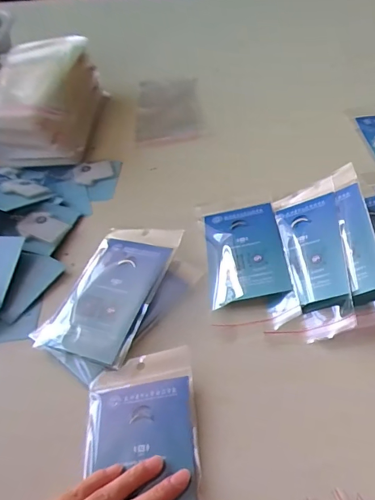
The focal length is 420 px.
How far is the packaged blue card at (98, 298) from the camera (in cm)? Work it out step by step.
Edges: (33, 346), (183, 231)
Actual size ≈ 19.3 cm
Size in the image = √((183 - 33)² + (346 - 231)²) = 189 px
Distance from the camera = focal length · actual size / size in the image = 420 · 19.3 / 189 = 42.9 cm
